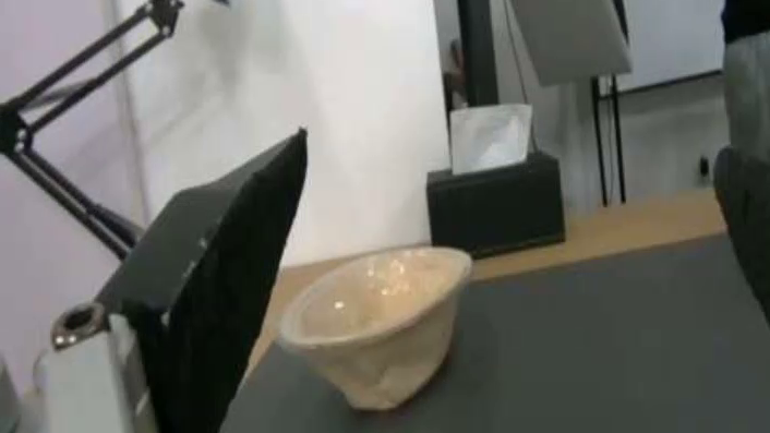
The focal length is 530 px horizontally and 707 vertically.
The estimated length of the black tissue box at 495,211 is 8 inches.
